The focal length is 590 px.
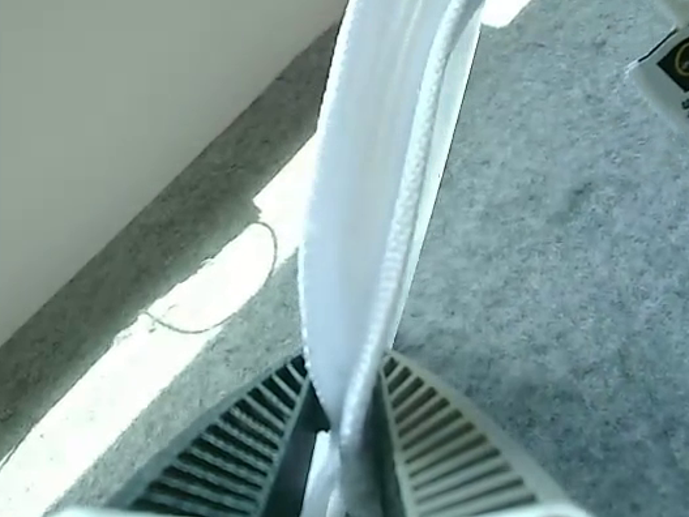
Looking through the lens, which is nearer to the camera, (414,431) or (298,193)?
(414,431)

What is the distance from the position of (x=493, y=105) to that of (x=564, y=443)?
0.739 feet

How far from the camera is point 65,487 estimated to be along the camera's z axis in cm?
33.9

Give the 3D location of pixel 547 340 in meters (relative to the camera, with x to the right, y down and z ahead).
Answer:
(0.093, 0.037, 0.268)

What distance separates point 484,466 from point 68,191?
1.457 feet

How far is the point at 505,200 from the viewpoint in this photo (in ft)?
1.08

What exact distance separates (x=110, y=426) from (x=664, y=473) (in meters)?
0.29

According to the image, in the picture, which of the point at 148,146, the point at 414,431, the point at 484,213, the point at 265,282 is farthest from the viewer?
the point at 148,146

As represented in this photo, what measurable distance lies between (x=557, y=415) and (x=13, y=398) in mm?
357

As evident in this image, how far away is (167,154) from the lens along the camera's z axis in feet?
1.62

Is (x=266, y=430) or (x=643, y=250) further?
(x=643, y=250)

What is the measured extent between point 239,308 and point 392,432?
0.921ft

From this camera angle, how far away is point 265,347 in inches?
13.35

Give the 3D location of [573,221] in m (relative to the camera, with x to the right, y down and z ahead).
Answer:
(0.117, -0.019, 0.301)

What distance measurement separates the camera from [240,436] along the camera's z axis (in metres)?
0.10

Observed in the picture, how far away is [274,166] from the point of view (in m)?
0.45

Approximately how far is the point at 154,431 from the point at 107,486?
0.04 m

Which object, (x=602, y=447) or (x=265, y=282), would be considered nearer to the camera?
(x=602, y=447)

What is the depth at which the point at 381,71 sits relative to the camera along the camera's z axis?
128 millimetres

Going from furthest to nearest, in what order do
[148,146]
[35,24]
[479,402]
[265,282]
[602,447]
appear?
[148,146] → [35,24] → [265,282] → [479,402] → [602,447]

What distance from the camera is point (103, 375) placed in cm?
38.5

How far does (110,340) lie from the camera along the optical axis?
0.40 m

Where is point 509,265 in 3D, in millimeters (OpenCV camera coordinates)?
(85, 4, 301)
